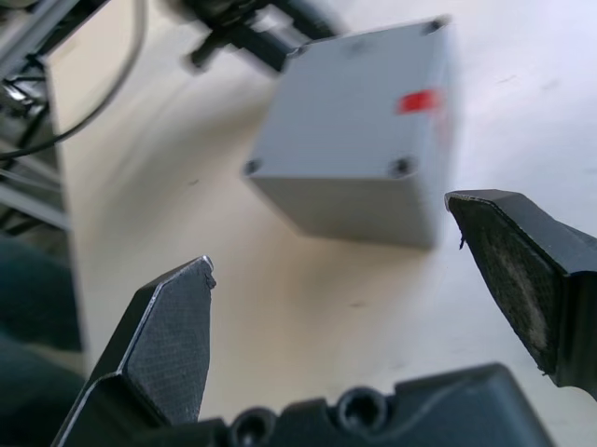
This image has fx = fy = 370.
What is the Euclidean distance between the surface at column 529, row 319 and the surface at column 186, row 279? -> 78 millimetres.
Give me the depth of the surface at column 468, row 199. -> 90 millimetres.
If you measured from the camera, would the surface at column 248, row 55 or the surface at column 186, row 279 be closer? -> The surface at column 186, row 279.
